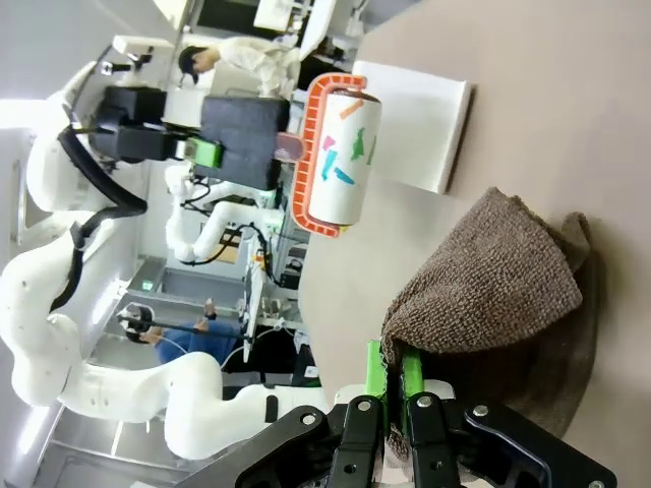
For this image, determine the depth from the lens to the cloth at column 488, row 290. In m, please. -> Roughly 0.119 metres.
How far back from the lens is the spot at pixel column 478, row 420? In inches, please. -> Roughly 3.4 inches.
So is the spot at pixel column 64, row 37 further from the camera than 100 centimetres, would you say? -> yes
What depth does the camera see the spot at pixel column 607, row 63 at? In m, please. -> The spot at pixel column 607, row 63 sits about 0.148 metres away.
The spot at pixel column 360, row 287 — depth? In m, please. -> Maybe 0.480 metres.
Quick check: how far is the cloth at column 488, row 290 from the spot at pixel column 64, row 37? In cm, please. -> approx 321.4 centimetres
